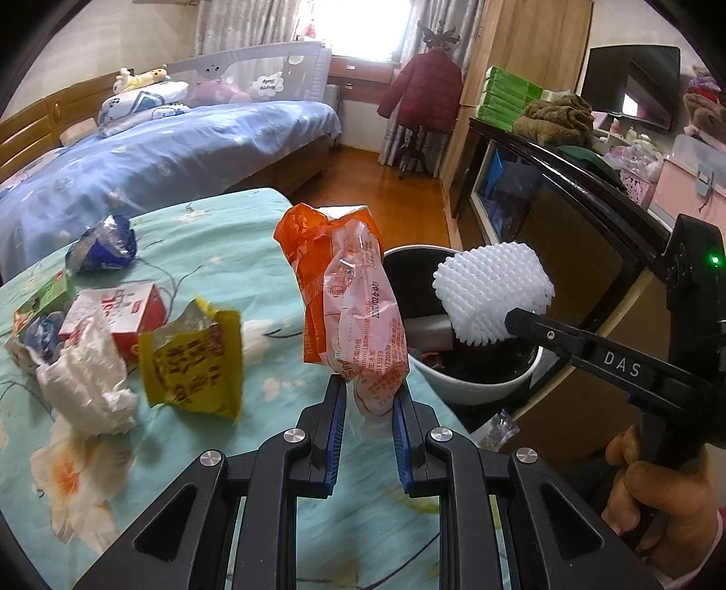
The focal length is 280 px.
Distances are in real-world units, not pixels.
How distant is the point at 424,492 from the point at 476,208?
1.149 metres

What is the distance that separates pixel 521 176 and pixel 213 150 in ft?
2.739

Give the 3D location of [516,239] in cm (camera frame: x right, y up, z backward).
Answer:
(36.3, 17.7, -60.4)

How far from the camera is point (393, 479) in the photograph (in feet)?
0.437

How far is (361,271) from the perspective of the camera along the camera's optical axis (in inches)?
4.46

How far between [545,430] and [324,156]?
1.779m

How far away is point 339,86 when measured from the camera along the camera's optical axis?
181.2 cm

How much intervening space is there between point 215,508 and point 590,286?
1.515 ft

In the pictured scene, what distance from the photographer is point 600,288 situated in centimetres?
29.7

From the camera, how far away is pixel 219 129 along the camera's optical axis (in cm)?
60.8

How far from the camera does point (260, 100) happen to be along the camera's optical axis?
1399 millimetres

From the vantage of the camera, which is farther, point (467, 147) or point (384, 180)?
point (384, 180)

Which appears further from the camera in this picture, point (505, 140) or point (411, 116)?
point (411, 116)

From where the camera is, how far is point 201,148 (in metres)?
0.538

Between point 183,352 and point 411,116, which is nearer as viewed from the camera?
point 183,352

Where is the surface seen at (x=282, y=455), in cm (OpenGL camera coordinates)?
(-2.3, -3.8, -6.7)

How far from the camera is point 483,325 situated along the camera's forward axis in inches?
6.65

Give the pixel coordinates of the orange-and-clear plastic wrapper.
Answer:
(350, 291)
